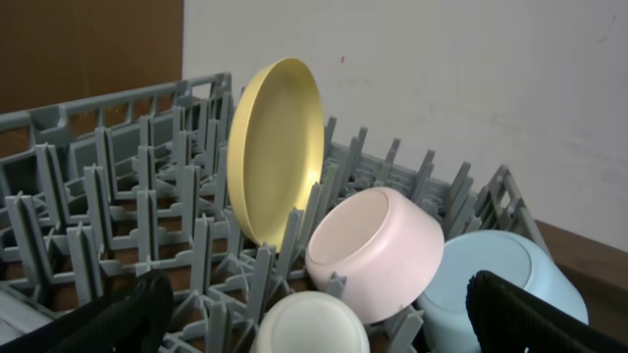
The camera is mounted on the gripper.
Query: Quick check: fingertips to the light blue bowl at <497, 251>, along the approach axis, how far? [centimeters] Round it.
Result: It's 12 cm.
Query: The light blue bowl at <497, 251> right of the gripper?
Result: yes
